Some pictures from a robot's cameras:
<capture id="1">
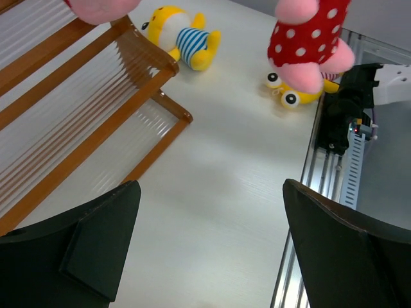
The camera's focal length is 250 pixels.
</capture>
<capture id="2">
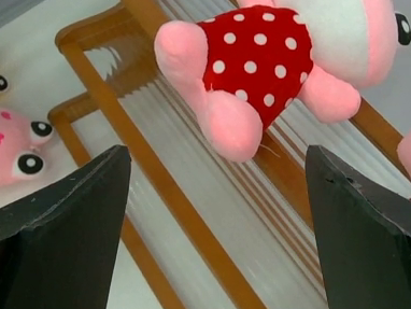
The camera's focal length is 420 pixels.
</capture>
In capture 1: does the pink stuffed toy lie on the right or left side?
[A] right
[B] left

[B]

